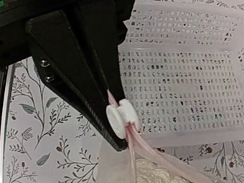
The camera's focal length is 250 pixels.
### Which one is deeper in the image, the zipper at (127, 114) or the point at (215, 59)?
point at (215, 59)

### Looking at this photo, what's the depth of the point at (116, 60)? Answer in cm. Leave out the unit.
12.3

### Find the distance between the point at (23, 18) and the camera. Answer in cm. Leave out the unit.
10.9

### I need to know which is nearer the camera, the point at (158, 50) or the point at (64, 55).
point at (64, 55)

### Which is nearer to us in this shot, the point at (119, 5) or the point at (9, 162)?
point at (119, 5)

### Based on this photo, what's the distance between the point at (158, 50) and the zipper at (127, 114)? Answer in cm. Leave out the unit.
42.0

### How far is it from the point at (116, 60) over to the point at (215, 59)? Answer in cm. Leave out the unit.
44.4

